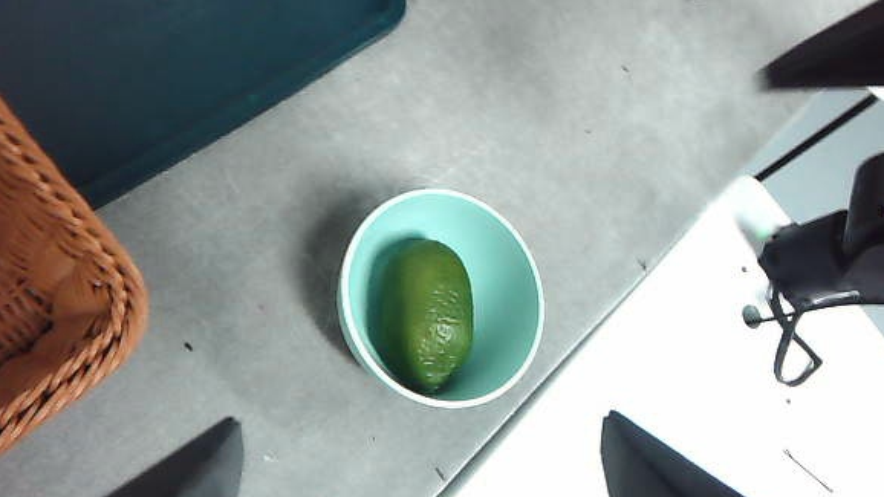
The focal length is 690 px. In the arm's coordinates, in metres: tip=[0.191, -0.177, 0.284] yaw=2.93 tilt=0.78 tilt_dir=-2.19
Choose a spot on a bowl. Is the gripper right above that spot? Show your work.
Bowl: pixel (508, 300)
Going straight down, the gripper lands at: (237, 491)
Gap right in the image ~ 0.143 m
Gap up in the image ~ 0.106 m
Image right, in the arm's axes = (cos(yaw), sin(yaw)) = (cos(2.93), sin(2.93)) = (-0.978, 0.210)
Image up, in the arm's axes = (-sin(yaw), cos(yaw)) = (-0.210, -0.978)
Move = gap right * image right + gap up * image up = 0.143 * (-0.978, 0.210) + 0.106 * (-0.210, -0.978) = (-0.162, -0.074) m
Goal = tip + move = (0.191, -0.177) + (-0.162, -0.074) = (0.029, -0.251) m
Distance to move = sqrt((-0.162)**2 + (-0.074)**2) = 0.178 m
Lined up (within 0.02 m)? 0.178 >= 0.02, so no
